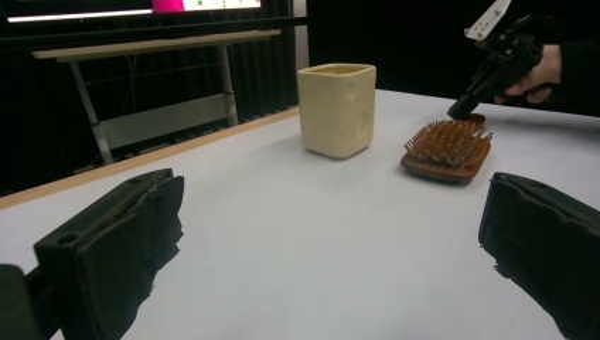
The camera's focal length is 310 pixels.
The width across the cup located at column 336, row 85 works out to 97mm.
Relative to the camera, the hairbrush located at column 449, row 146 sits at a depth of 346mm.
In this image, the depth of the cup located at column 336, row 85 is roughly 358mm.
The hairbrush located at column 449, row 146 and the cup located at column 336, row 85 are 146mm apart.
